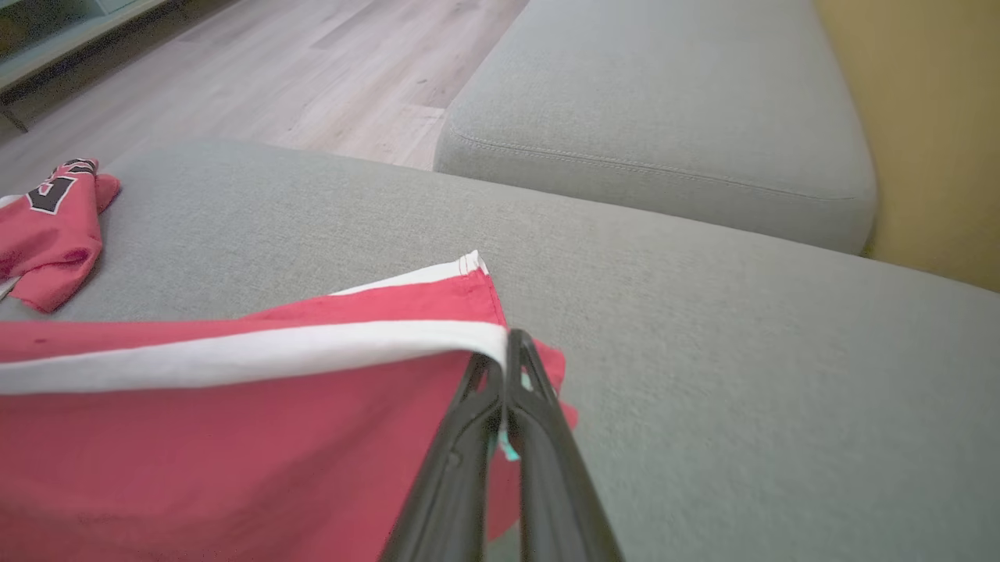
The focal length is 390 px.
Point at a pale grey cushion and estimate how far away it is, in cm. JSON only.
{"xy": [665, 106], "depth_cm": 46.4}
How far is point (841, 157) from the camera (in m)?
0.43
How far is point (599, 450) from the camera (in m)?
0.22
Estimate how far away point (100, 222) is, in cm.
37.8
